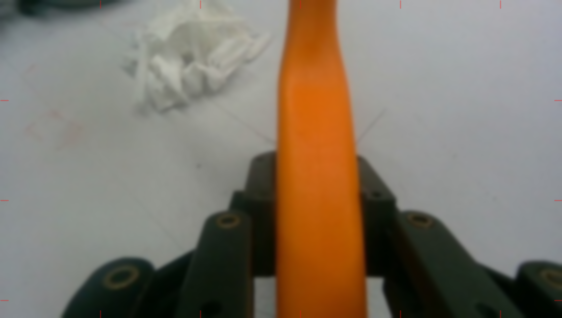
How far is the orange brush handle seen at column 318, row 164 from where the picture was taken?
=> 0.081 meters.
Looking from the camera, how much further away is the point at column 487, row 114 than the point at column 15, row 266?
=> 0.036 meters.
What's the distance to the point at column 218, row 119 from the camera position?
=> 0.225 meters.
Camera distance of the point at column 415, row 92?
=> 0.226 meters.
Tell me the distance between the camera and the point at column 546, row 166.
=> 0.185 meters.
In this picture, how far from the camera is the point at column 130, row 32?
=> 0.294 meters.
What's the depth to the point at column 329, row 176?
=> 0.079 meters.
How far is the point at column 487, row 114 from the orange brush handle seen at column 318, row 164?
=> 0.194 meters.
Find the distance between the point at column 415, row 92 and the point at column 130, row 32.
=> 0.280 meters.
